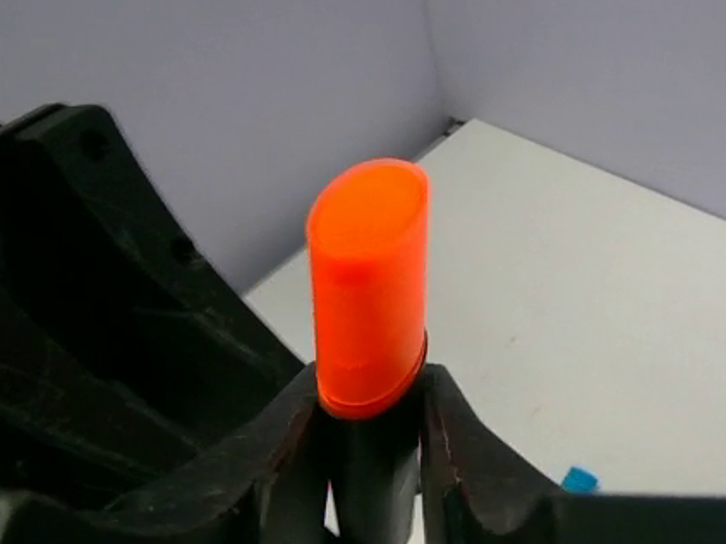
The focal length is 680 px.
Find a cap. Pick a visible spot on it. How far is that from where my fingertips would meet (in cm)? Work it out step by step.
Where the fingertips would meet: pixel (374, 380), depth: about 14.9 cm
Cap: pixel (371, 282), depth: about 10.6 cm
Ahead = object depth - fingertip depth = 10.6 - 14.9 = -4.3 cm
Right of the fingertips: about 0.1 cm
Down from the fingertips: about -2.1 cm
Distance = sqrt(ahead^2 + right^2 + down^2) = sqrt((-4.3)^2 + 0.1^2 + (-2.1)^2) = 4.8 cm
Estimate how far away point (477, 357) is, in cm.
69.1
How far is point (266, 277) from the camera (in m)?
0.899
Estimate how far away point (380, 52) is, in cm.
87.4
